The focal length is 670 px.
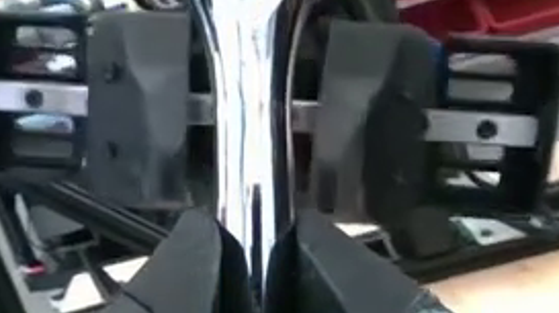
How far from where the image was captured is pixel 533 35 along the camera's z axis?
11.076 ft

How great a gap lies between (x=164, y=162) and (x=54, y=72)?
0.189 feet

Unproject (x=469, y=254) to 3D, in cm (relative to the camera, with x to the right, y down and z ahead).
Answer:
(14.4, 7.5, 54.0)

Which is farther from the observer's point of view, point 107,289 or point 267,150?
point 107,289

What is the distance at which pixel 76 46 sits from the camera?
21.0 centimetres

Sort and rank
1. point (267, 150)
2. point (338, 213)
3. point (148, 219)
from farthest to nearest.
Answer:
point (148, 219) → point (338, 213) → point (267, 150)

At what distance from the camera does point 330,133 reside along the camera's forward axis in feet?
0.615

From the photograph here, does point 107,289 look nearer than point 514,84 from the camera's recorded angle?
No

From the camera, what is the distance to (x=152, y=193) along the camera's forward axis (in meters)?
0.189

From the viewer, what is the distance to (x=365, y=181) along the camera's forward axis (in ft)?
0.640

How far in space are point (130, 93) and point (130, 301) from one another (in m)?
0.127

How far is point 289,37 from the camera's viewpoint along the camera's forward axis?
104 mm

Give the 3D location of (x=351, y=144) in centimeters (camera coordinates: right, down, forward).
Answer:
(1.9, -0.4, 19.1)

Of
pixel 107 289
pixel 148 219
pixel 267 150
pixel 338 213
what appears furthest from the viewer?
pixel 107 289

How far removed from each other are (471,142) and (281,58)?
12.5 centimetres

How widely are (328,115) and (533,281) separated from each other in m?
0.383

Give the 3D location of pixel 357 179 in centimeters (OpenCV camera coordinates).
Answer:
(2.1, 0.6, 19.4)

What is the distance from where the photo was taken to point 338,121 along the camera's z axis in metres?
0.189

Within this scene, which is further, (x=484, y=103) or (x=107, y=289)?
(x=107, y=289)

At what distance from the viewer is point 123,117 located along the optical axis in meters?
0.192

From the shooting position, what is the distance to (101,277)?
2.151 feet

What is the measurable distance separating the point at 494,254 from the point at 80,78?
16.28 inches

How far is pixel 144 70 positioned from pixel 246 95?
92mm
